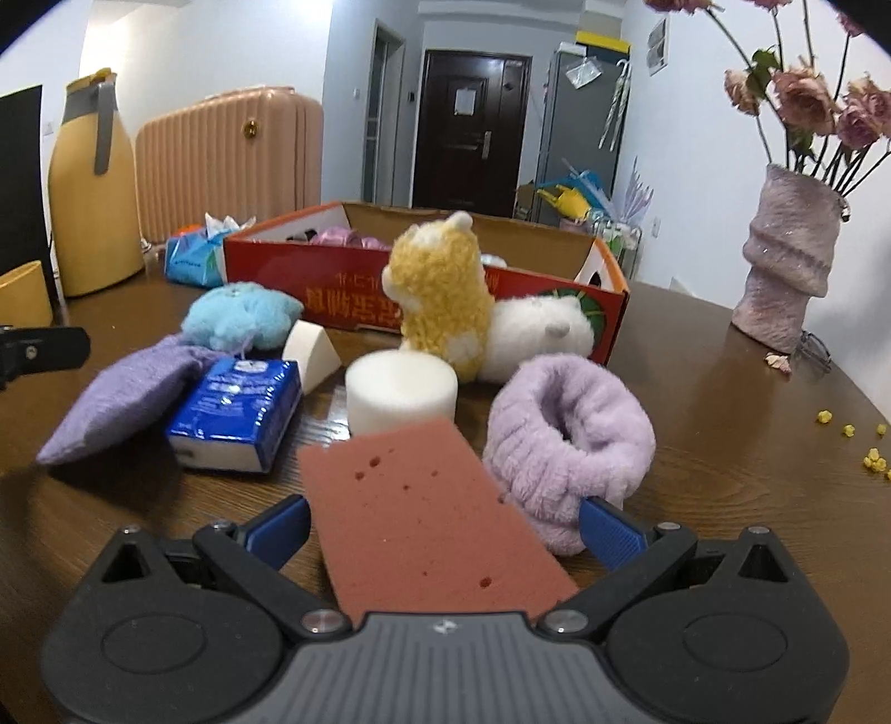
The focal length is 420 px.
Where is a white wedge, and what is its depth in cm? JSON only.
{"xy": [311, 352], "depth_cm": 23.9}
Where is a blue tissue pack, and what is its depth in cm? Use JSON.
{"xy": [239, 412], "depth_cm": 18.6}
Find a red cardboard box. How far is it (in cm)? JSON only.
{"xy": [557, 260], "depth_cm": 45.8}
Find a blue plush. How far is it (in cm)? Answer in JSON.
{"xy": [239, 318], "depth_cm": 26.1}
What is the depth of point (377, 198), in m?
3.584
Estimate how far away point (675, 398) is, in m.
0.290
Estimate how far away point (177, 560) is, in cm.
7.1
